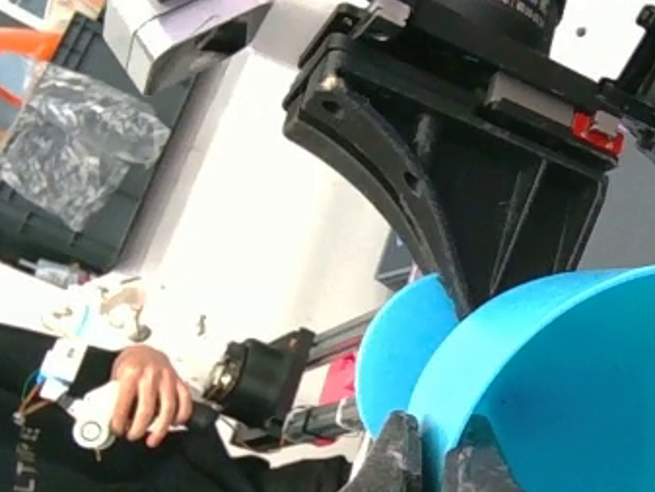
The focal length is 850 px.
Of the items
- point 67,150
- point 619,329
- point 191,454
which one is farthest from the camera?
point 67,150

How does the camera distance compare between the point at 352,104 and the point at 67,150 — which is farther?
the point at 67,150

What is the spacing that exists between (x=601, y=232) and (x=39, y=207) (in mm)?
1818

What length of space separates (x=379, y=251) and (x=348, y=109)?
227.7cm

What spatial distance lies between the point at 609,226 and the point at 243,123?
74.51 inches

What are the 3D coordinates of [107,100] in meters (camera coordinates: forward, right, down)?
(2.337, -0.542, -0.365)

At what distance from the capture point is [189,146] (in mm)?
2410

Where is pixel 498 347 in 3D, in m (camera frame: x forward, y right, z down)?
(0.137, 0.028, 0.017)

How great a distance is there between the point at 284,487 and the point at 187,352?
0.220m

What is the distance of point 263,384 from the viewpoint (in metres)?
1.113

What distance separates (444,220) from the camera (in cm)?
26.7

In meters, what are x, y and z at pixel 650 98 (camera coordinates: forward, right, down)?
(0.448, 0.177, -0.082)

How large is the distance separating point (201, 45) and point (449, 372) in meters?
0.150

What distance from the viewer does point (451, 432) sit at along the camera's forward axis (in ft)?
0.408

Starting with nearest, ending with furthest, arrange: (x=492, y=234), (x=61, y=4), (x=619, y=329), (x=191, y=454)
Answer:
(x=619, y=329) < (x=492, y=234) < (x=191, y=454) < (x=61, y=4)

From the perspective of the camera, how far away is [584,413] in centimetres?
17.6

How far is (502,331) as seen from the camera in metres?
0.142

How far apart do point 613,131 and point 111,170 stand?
7.009ft

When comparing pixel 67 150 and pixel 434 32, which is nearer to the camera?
pixel 434 32

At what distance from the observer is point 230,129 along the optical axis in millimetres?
2462

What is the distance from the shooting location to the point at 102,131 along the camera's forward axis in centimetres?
231.6

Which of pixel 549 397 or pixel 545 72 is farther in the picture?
pixel 545 72

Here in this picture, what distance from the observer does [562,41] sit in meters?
0.480
